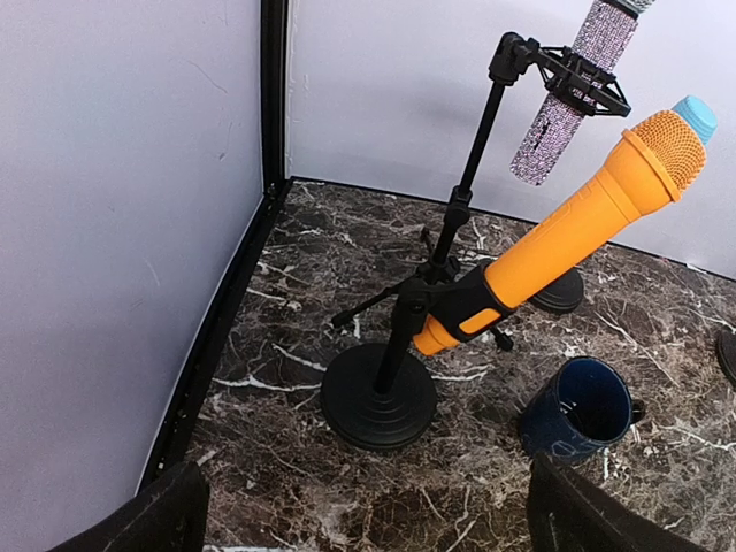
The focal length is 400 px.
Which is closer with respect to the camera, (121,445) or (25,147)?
(25,147)

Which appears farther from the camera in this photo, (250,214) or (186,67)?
(250,214)

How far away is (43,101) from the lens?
0.486 feet

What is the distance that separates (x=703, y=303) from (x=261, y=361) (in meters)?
0.74

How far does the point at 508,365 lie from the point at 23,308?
43.8cm

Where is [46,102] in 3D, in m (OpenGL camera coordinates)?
(-0.167, 0.094, -0.151)

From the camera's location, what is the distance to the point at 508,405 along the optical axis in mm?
377

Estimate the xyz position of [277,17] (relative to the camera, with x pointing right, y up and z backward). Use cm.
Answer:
(-10.2, 33.0, -42.0)

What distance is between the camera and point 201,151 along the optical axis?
36.9cm

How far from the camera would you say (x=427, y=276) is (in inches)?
16.32

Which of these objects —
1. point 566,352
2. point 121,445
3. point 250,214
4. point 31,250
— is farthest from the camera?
point 250,214

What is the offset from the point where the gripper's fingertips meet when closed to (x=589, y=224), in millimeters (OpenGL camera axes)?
(125, 83, -100)

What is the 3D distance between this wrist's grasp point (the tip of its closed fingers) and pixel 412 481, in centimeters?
26.2

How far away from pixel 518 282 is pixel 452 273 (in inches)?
7.38

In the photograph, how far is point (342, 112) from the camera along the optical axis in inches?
21.26

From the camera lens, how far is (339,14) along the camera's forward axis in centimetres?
43.5

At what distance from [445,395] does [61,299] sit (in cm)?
34.4

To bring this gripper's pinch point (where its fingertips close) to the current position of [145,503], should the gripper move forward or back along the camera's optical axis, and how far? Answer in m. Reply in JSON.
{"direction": "back", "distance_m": 0.026}

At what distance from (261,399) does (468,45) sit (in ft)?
1.59

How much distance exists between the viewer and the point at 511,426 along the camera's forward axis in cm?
36.1

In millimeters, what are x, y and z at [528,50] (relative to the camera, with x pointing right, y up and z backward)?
(118, 158, -225)

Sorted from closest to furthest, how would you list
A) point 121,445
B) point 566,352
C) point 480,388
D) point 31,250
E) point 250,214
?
point 31,250
point 121,445
point 480,388
point 566,352
point 250,214

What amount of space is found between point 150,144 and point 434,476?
37.2 centimetres

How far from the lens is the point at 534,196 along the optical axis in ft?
1.93

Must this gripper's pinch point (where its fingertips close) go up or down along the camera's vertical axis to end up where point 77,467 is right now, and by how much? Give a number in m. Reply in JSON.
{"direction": "down", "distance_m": 0.083}

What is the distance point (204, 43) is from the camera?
30.8cm

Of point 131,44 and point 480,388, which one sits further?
point 480,388
